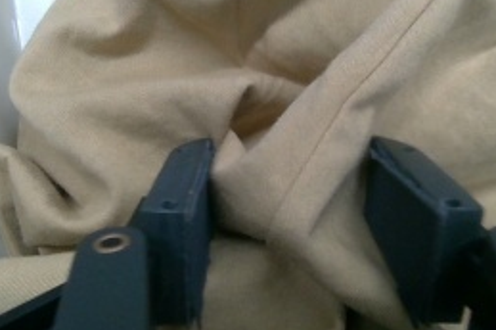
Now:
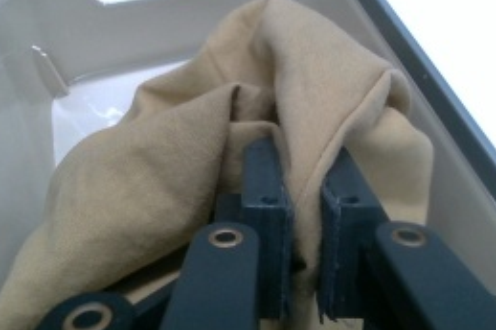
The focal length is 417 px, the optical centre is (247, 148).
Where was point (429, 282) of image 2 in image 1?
on the gripper
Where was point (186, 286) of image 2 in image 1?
on the gripper
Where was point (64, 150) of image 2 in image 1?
[31, 20]
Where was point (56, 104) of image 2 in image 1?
out of view
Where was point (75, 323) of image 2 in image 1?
on the gripper
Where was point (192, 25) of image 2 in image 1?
out of view
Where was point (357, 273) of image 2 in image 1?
on the gripper
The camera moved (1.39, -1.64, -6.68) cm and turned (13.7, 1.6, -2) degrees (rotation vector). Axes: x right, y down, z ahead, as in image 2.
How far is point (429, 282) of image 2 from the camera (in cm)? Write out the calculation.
Same point in image 1: it moves with the camera, so can't triangulate
Estimated depth ≈ 6.0 cm
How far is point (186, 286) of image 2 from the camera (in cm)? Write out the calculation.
Same point in image 1: it moves with the camera, so can't triangulate
Estimated depth ≈ 6.1 cm
